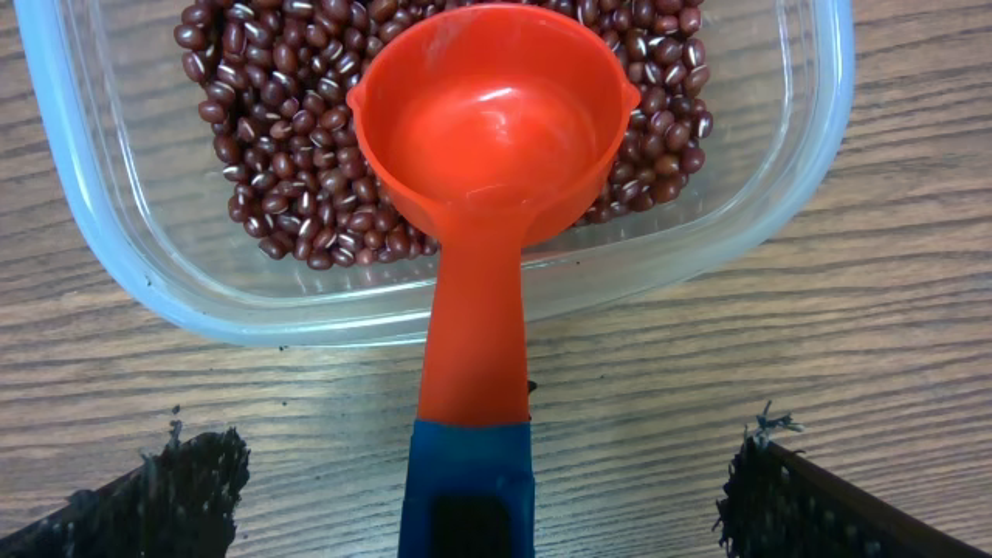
jaw tip to the bowl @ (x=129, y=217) distance:
3.4 inches
gripper advance to level with the orange scoop:
2.6 inches
TCP correction for the orange scoop:
right 0.0 inches, then up 2.3 inches
